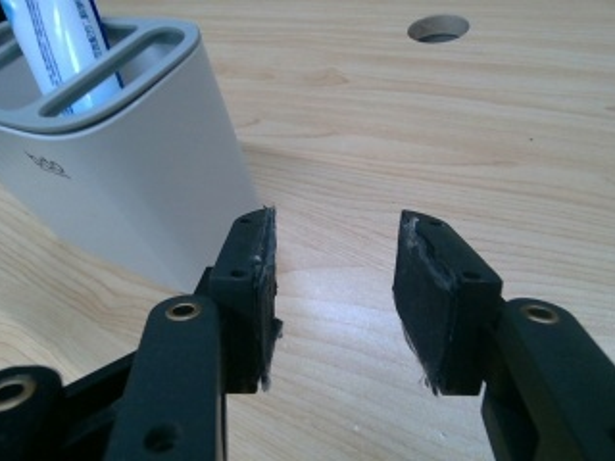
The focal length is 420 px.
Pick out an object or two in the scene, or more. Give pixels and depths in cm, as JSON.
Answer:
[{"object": "holder", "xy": [102, 164], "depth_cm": 14.7}]

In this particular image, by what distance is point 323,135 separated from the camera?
288 millimetres

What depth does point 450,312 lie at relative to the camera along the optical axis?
74mm

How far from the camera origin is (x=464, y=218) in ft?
0.726

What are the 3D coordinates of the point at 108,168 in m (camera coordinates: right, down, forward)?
(-0.071, -0.022, 0.149)

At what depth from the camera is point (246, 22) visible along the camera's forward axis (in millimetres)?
433

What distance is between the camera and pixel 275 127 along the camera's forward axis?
12.04 inches

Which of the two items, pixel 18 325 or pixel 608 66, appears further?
pixel 608 66

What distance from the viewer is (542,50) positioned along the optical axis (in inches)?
11.87

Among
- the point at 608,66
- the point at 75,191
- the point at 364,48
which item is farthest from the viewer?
the point at 364,48

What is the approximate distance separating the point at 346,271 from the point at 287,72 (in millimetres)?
211

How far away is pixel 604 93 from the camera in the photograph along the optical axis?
0.261 metres

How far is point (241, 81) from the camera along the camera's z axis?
35.7cm

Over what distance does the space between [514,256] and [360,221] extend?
0.079 metres

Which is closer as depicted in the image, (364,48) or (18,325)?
(18,325)

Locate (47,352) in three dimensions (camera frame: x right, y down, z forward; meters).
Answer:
(-0.138, 0.065, 0.219)

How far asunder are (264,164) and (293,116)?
5.2 cm

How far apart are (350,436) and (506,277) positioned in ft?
0.331
